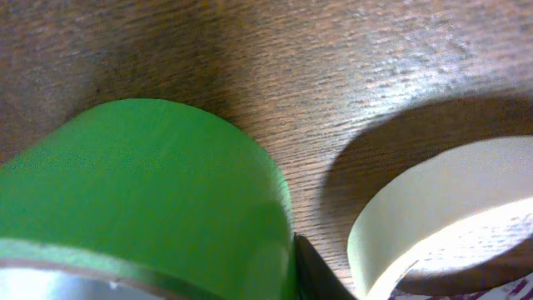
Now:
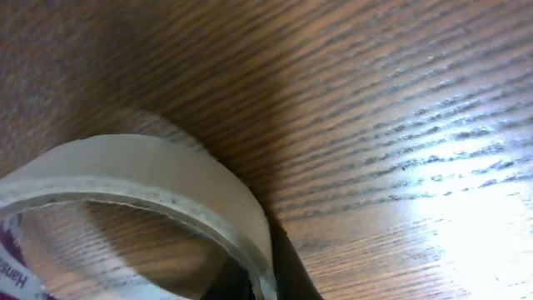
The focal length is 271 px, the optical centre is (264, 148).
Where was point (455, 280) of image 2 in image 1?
out of view
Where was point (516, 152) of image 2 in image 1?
out of view
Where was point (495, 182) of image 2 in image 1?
out of view
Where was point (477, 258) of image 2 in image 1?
out of view
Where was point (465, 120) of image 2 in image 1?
out of view
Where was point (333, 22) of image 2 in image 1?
out of view
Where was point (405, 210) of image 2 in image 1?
out of view
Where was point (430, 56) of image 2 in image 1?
out of view
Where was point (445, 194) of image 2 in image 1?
out of view
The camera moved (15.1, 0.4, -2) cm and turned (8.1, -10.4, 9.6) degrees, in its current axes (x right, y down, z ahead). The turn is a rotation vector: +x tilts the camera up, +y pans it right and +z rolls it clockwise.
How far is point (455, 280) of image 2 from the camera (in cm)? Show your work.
Same point in image 1: out of view, so can't triangulate
Depth ≈ 9.8 cm
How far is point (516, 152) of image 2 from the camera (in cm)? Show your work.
Same point in image 1: out of view, so can't triangulate
Depth ≈ 7.7 cm
